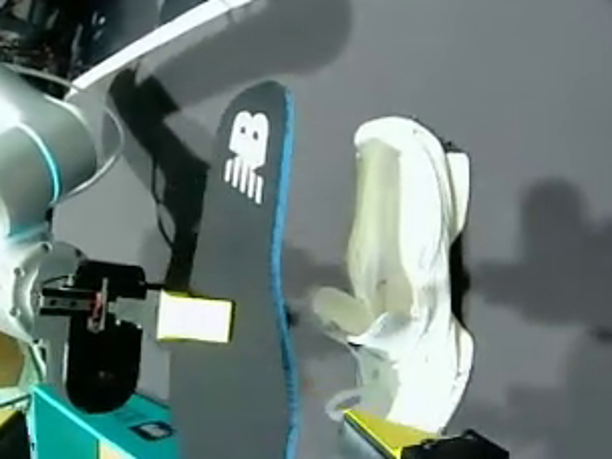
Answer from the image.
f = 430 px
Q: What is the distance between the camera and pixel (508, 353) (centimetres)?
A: 35.1 cm.
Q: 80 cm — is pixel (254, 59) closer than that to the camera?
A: Yes.
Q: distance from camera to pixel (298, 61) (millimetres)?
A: I'd estimate 510 mm.
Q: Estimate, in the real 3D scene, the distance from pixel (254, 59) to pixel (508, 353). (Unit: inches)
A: roughly 18.4 in
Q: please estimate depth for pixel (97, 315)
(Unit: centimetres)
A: It's about 24.5 cm away.
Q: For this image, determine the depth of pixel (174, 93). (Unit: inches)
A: The depth is 25.2 in.
